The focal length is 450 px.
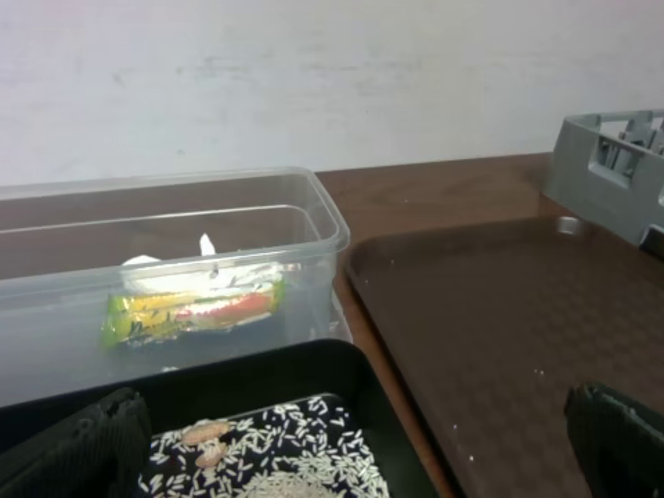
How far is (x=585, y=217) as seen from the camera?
529 mm

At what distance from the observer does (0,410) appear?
0.772ft

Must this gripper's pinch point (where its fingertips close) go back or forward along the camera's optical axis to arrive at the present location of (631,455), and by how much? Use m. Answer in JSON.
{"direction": "back", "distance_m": 0.027}

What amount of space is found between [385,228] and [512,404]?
0.812 feet

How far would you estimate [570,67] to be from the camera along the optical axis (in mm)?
656

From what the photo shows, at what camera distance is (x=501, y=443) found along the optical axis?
26.6 centimetres

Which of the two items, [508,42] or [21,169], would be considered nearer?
[21,169]

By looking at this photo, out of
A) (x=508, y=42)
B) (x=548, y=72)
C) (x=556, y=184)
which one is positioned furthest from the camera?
(x=548, y=72)

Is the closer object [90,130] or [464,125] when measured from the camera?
[90,130]

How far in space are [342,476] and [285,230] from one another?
0.662 feet

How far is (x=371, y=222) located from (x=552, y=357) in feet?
0.800

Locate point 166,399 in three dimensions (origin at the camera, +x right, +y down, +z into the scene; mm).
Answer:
(-95, 87, 264)

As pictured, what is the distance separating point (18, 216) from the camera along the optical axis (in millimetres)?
337

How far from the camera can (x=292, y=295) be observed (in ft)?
0.931

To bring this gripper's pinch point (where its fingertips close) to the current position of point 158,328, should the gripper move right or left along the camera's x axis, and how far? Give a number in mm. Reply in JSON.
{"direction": "left", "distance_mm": 106}

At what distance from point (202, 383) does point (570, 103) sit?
2.262 ft

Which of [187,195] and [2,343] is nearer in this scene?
[2,343]

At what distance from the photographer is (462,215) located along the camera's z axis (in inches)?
20.78

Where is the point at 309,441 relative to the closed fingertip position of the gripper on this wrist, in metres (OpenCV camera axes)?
(-0.017, 0.081, 0.172)

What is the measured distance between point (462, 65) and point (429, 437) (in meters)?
0.513

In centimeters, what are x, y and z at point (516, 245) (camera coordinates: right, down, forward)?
(19.6, -0.4, 46.5)

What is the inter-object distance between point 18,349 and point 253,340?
0.420 feet

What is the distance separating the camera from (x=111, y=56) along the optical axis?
49.2cm

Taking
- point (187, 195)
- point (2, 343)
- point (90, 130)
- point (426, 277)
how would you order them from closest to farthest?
point (2, 343) → point (187, 195) → point (426, 277) → point (90, 130)

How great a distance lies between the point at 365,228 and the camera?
19.48 inches

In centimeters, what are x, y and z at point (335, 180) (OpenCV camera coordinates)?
(0.6, -9.2, 60.4)

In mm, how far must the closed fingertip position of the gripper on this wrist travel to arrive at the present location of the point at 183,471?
200
